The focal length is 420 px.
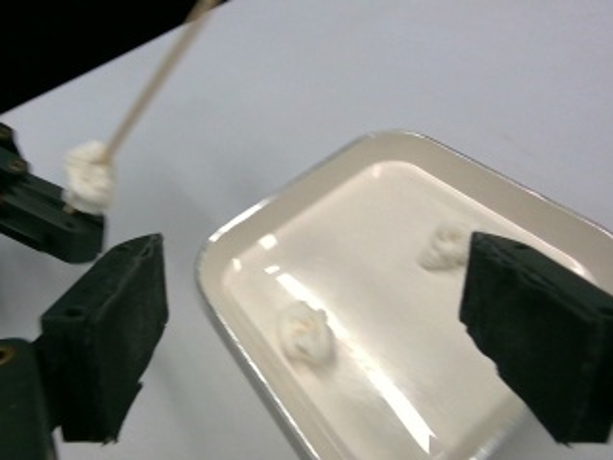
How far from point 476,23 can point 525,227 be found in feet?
0.724

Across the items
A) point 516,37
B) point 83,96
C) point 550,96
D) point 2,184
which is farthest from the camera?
point 83,96

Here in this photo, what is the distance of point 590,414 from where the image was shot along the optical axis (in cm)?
6.9

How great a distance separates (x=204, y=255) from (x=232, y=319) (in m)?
0.037

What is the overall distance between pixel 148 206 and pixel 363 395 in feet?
0.614

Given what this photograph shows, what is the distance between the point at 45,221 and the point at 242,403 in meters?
0.111

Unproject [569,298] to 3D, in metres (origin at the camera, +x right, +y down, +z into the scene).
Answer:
(0.043, 0.011, 0.071)

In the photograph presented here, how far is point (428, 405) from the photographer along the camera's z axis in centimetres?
16.3

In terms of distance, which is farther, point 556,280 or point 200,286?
point 200,286

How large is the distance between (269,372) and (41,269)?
0.174 meters

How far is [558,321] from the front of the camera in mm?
72

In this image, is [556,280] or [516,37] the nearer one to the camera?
[556,280]

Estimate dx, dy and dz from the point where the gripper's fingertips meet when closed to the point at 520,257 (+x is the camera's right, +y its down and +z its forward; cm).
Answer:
(4.1, -0.1, -2.8)

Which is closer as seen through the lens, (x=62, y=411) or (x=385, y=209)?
(x=62, y=411)

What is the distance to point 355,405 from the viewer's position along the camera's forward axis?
6.58 inches

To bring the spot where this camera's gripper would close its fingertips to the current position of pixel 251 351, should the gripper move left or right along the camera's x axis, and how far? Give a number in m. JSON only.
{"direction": "left", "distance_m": 0.025}

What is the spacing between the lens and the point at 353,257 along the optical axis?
0.215 metres

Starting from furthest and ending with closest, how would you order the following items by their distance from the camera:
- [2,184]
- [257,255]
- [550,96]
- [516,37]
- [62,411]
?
[516,37] → [550,96] → [257,255] → [2,184] → [62,411]

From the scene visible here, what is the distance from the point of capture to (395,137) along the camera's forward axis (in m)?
0.246

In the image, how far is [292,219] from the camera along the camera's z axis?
0.239 m

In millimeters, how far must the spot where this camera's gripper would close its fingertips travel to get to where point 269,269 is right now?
110

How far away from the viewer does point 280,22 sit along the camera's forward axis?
425 millimetres

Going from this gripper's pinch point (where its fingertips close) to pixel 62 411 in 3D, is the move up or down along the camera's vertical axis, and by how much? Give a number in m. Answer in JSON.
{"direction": "down", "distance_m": 0.023}

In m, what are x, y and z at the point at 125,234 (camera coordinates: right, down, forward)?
(-0.117, 0.003, 0.261)

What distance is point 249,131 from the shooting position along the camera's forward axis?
0.310 metres

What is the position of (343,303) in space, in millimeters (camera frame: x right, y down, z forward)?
(17, 35, 199)

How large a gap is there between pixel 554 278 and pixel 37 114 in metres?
0.464
